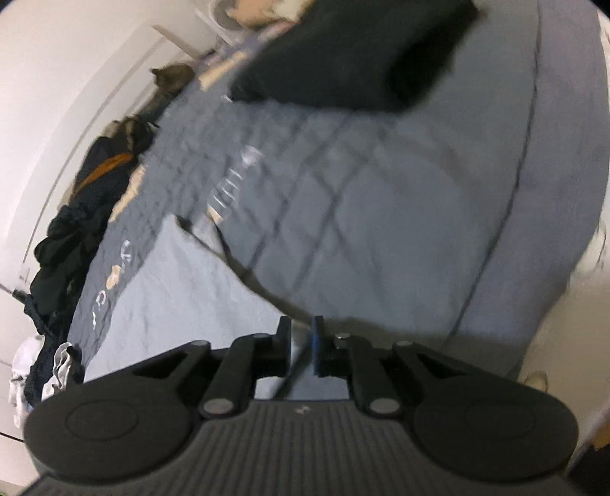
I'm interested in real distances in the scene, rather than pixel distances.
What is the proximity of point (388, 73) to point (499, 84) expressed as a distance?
0.335ft

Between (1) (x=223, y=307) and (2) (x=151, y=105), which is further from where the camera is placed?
(2) (x=151, y=105)

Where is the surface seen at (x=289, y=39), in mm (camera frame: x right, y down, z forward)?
(-15, -281, 288)

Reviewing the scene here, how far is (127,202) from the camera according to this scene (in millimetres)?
719

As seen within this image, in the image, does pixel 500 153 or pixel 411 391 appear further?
pixel 500 153

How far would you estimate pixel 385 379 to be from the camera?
2.74 inches

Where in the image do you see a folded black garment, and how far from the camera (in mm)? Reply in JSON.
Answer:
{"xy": [354, 50], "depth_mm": 205}

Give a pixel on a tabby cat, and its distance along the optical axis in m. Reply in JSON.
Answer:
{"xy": [173, 82], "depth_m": 1.058}

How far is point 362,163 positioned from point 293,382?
16.8 centimetres

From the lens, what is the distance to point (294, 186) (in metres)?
0.248

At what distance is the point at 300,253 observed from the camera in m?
0.213

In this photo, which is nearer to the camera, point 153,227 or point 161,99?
point 153,227

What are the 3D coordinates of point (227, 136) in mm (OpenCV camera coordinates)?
(-116, -188, 408)

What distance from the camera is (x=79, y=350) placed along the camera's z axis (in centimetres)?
47.8

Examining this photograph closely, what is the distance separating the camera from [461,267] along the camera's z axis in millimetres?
144

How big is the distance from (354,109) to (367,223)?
0.457 ft

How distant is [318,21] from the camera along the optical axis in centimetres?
26.7

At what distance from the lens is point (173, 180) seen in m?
0.479

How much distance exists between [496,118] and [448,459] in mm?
223
